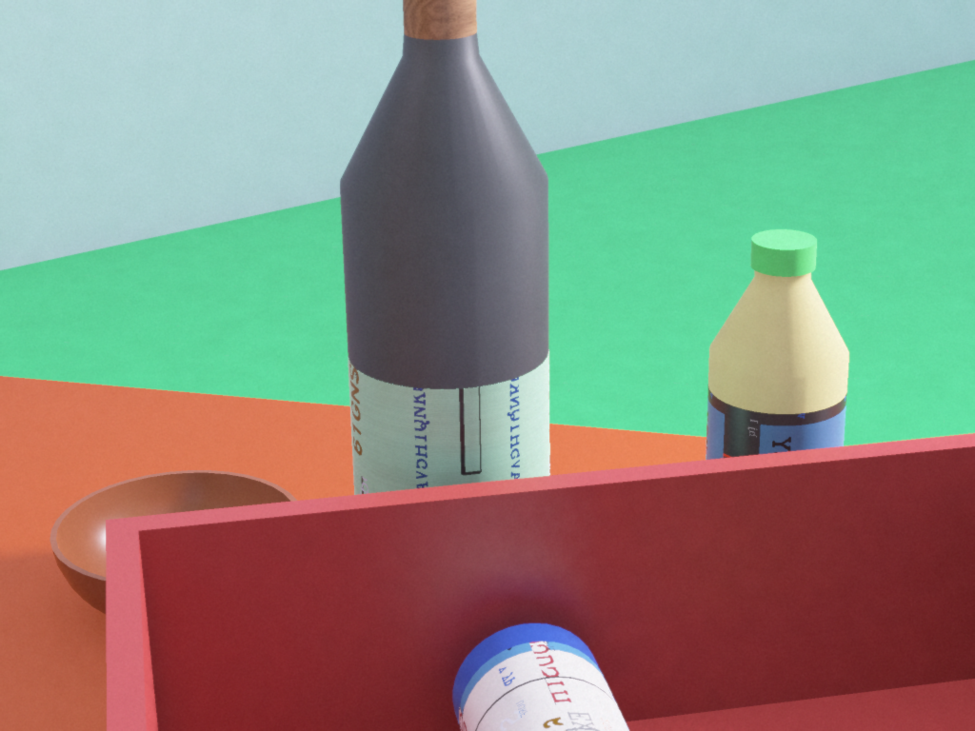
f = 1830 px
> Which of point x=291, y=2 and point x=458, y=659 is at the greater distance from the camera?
Point x=291, y=2
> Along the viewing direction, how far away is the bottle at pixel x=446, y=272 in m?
0.74 m
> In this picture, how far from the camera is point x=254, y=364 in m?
2.91 m
